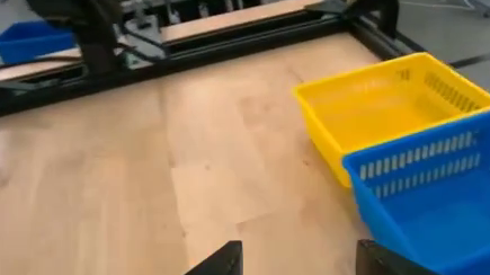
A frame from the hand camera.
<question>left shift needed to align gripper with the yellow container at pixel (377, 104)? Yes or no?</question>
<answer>No</answer>
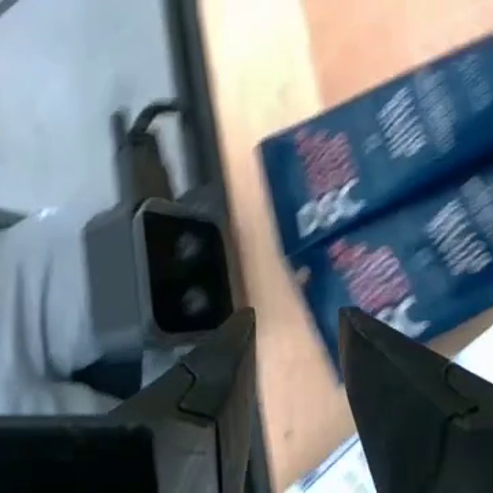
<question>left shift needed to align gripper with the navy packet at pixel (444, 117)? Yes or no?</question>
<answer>No</answer>
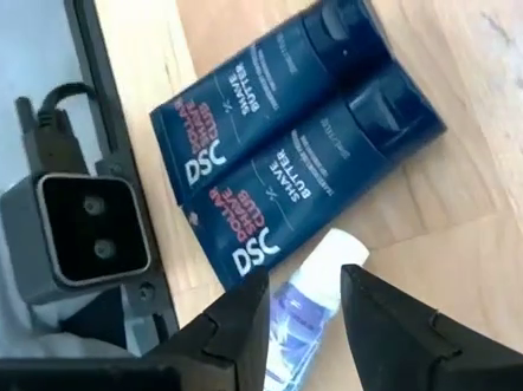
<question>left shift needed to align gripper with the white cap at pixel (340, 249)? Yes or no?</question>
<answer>No</answer>
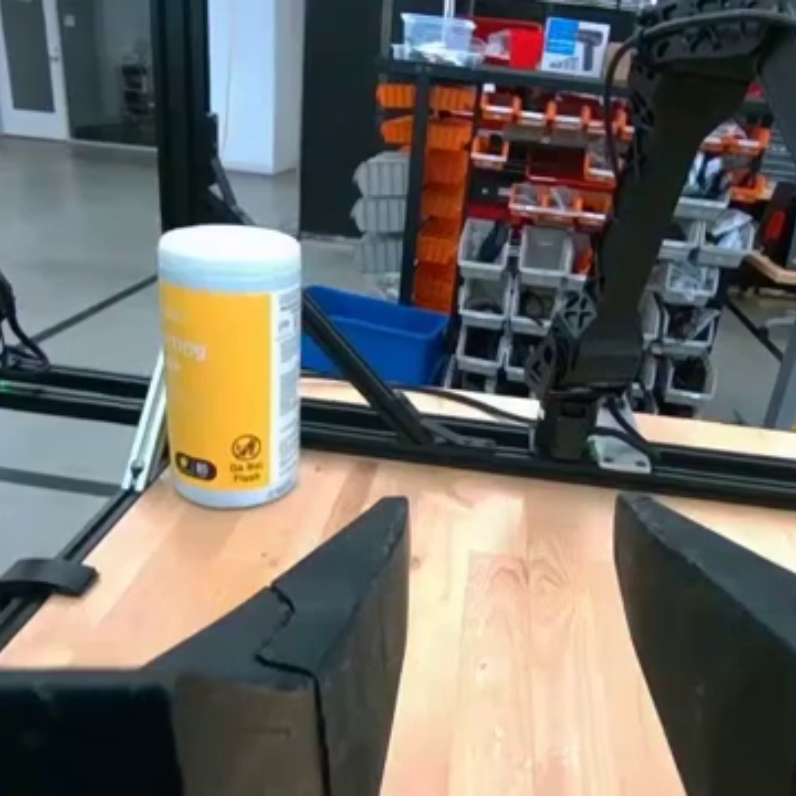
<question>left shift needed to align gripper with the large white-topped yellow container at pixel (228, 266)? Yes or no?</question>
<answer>Yes</answer>
